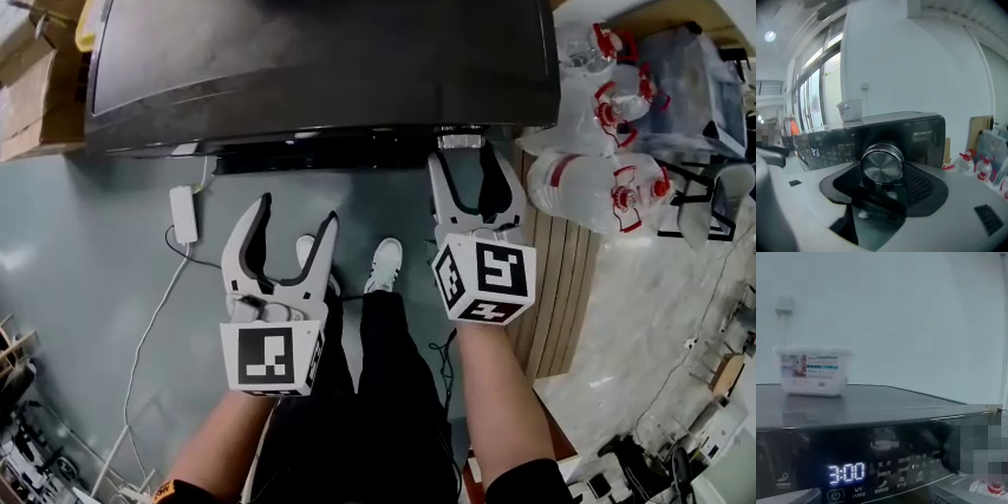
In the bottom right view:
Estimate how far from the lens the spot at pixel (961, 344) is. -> 49.8 inches
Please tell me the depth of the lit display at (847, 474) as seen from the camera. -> 5.8 inches
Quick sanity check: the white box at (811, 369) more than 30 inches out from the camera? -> No
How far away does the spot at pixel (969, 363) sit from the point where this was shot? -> 51.7 inches
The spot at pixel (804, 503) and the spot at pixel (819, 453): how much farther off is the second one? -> 3.1 inches
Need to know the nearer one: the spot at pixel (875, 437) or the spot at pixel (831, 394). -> The spot at pixel (875, 437)
